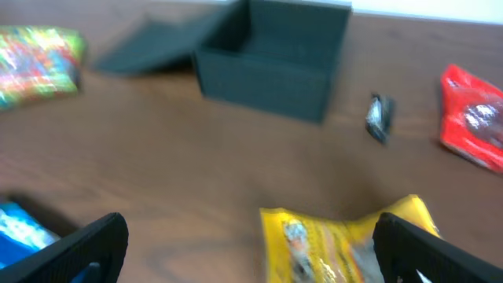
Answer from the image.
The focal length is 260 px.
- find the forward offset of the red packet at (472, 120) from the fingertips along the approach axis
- 22.0 centimeters
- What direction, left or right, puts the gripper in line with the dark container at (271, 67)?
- right
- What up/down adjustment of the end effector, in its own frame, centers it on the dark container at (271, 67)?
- 2.3 centimeters up
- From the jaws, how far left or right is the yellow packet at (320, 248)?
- 5.9 centimeters to the right
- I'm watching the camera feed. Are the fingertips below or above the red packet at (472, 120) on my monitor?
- below
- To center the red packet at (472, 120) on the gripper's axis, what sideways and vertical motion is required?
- 27.0 centimeters to the right and 3.5 centimeters down
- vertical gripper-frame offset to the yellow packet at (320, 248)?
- 10.0 centimeters down
